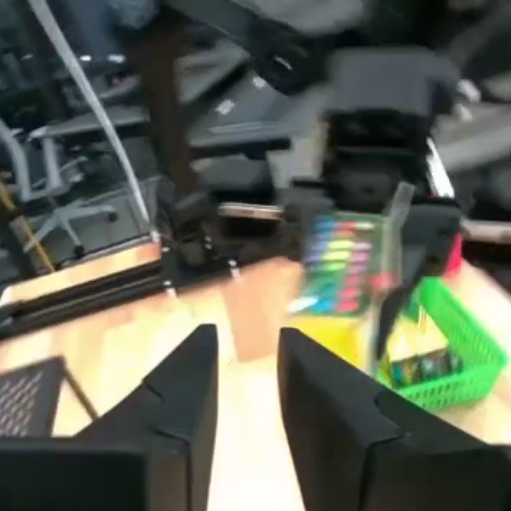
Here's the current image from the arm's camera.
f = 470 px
Q1. In this picture, the green tray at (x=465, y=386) is left of the gripper or right?
A1. Right

Q2. To aim the TCP right at the green tray, is that up or down in the image?
A2. Down

Q3. Moving forward 20 cm along where it's aimed, does the hand stay short of the green tray? (Y/N)
A3. Y

